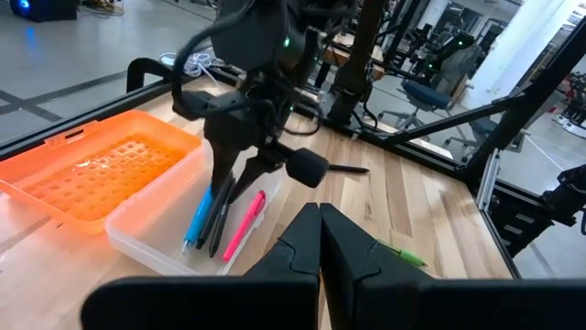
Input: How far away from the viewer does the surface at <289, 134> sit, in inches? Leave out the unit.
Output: 25.3
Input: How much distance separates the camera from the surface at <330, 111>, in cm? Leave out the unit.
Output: 75.3
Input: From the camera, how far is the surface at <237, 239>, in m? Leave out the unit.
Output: 0.362
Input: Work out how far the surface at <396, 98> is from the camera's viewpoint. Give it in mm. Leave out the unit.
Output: 3713
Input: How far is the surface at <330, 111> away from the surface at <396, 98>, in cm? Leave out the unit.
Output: 326.6
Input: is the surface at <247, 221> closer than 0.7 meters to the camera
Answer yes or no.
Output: Yes
